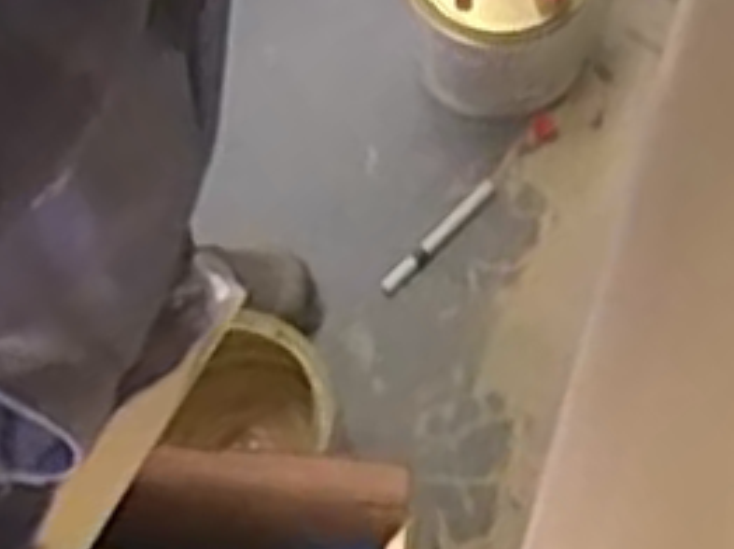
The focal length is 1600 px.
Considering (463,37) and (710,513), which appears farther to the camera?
(463,37)

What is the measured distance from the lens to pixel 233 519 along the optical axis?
123.1 centimetres

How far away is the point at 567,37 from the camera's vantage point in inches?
59.74

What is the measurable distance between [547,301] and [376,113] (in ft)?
0.787

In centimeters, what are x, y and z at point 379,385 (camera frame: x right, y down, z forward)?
(1.1, 9.5, 139.0)

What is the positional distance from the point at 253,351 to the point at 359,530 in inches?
8.93

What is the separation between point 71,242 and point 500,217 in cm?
100.0

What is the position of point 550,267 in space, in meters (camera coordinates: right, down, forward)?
(0.162, -0.006, 1.408)

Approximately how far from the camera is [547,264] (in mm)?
1409

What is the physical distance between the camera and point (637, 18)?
1.512 metres

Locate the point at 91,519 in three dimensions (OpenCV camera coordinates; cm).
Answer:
(-16.1, 14.4, 96.4)

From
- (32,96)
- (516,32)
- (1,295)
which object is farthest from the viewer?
(516,32)

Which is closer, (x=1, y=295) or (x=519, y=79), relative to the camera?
(x=1, y=295)

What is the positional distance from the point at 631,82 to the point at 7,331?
1.116m

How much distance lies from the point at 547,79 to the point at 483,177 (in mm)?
122

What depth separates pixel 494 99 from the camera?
1.479 meters

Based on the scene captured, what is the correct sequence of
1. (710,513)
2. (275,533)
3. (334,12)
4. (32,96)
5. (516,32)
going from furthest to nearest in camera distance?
(334,12), (516,32), (275,533), (32,96), (710,513)

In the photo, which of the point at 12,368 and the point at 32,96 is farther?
the point at 12,368

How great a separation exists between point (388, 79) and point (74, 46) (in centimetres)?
118.2

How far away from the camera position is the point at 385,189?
1.446 meters

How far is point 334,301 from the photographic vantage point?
141.8 cm

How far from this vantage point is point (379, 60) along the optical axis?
1.495m

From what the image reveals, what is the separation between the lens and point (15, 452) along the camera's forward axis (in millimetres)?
509
